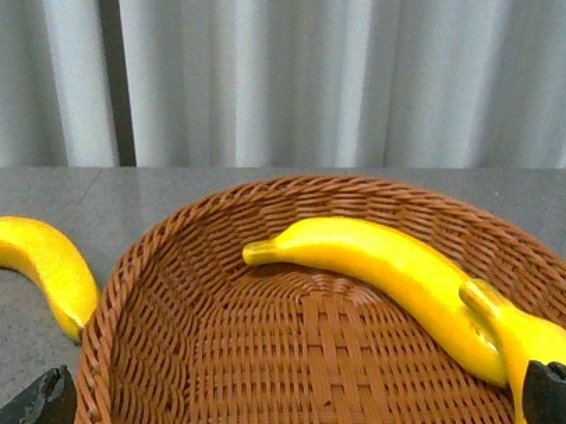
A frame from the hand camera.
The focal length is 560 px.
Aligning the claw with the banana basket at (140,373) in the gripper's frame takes 0.058 m to the left and 0.122 m down.
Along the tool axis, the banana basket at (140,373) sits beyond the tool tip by 0.135 m.
